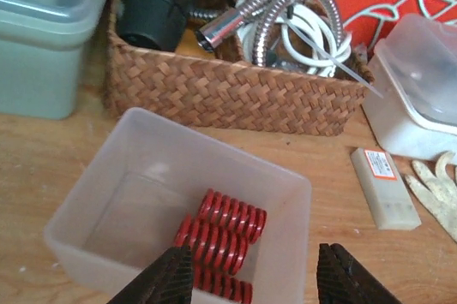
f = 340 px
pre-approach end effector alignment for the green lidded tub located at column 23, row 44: 15 cm left, 4 cm up
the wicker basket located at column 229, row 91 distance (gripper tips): 22 cm
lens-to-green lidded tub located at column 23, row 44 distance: 21 cm
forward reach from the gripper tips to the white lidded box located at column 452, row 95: 29 cm
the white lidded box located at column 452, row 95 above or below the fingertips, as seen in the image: above
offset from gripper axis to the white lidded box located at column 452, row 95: 22 cm right, 4 cm down
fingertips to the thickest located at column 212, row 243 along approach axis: 11 cm
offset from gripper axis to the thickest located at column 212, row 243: 3 cm left, 10 cm down
